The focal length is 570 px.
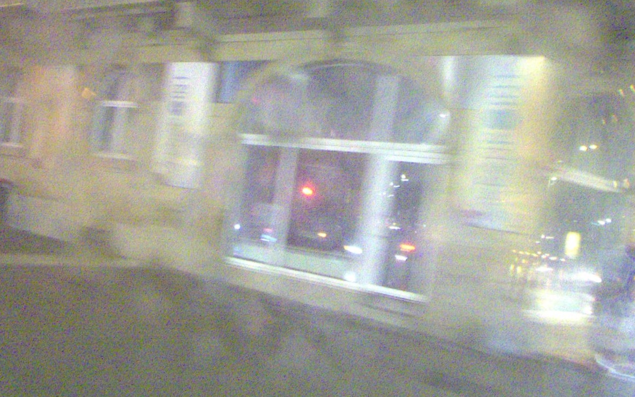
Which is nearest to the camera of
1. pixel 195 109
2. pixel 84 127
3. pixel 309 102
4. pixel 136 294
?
pixel 136 294

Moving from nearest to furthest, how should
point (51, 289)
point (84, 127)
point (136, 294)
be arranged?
point (51, 289)
point (136, 294)
point (84, 127)

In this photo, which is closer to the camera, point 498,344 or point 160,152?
point 498,344

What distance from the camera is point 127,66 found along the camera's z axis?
11.6m

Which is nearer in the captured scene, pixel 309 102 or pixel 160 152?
pixel 309 102

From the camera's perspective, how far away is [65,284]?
7307mm

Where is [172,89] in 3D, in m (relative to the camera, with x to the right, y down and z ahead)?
(-2.70, -1.95, 10.51)

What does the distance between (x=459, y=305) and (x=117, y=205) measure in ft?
22.7

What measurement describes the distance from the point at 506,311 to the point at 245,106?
5.24m

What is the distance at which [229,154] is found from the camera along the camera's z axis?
977cm

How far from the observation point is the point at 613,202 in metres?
9.65

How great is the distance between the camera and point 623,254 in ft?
25.3

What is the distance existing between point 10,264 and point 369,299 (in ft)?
17.4

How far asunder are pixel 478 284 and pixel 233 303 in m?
3.29

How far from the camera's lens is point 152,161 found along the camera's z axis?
10643 millimetres

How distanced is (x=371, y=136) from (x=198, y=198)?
3335 mm

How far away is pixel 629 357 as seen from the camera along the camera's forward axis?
24.7 feet

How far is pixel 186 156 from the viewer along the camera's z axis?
33.6 feet

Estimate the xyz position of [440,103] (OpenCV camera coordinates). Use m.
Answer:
(1.69, -1.26, 7.98)

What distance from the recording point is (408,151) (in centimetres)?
844

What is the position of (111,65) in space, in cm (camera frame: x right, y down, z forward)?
(-426, -263, 1165)

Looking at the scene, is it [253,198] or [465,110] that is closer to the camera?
[465,110]

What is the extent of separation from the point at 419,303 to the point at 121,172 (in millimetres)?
6400
